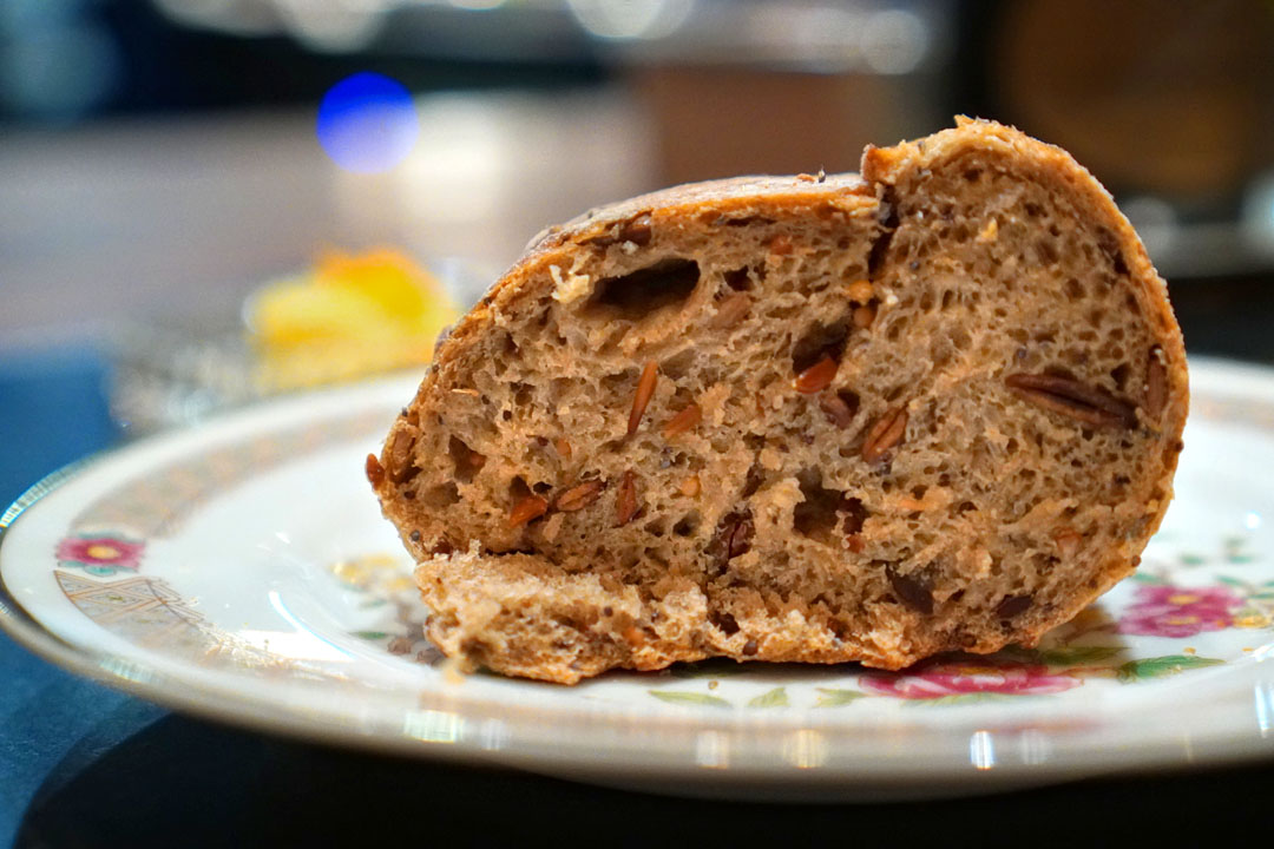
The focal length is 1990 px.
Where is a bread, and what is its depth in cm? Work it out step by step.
Position in the image: (794, 419)
Endpoints: (386, 514), (1176, 336)
Size in the image = √((1176 − 386)² + (514 − 336)²) = 810 px
Real size ≈ 9.0 cm
Distance from the camera = focal length × real size ÷ size in the image = 1990 × 9.0 ÷ 810 = 22.1 cm
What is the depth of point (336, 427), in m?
0.306
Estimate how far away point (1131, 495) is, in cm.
21.9
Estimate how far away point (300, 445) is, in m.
0.296
